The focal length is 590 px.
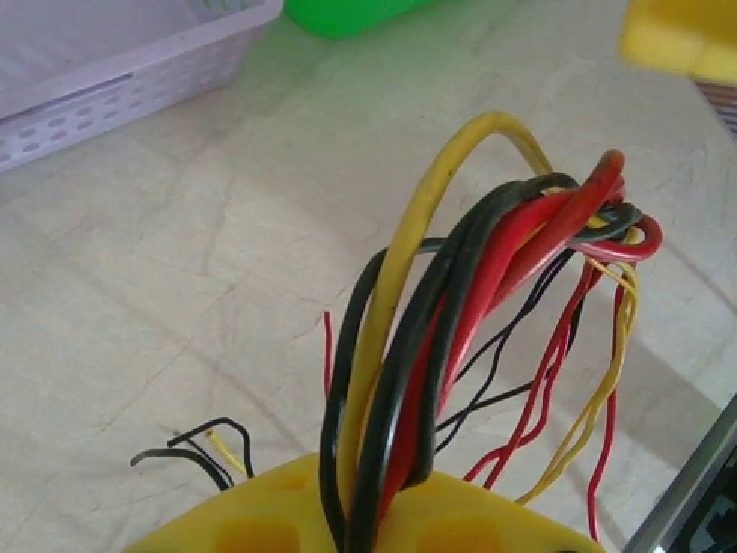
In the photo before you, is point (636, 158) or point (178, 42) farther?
point (636, 158)

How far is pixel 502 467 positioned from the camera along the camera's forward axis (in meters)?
0.37

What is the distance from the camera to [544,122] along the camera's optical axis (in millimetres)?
470

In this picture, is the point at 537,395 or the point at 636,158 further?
the point at 636,158

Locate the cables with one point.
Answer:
(481,264)

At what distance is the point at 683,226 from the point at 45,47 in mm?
488

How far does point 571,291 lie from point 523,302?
0.04m

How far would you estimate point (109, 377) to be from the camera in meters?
0.30

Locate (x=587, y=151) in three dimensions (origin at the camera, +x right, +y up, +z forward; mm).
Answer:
(176, 101, 480)

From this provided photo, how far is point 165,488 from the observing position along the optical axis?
11.63 inches

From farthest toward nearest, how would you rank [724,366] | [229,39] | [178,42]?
[724,366] → [229,39] → [178,42]

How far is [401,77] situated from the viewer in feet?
1.40

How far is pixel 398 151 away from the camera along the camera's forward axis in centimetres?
40.8

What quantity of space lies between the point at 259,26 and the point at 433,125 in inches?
6.40

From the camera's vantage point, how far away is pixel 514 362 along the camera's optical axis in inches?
15.61

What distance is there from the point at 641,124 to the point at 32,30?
0.47 meters

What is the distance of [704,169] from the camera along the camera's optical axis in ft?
1.74

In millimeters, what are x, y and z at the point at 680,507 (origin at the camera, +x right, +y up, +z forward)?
(215, -159, 413)
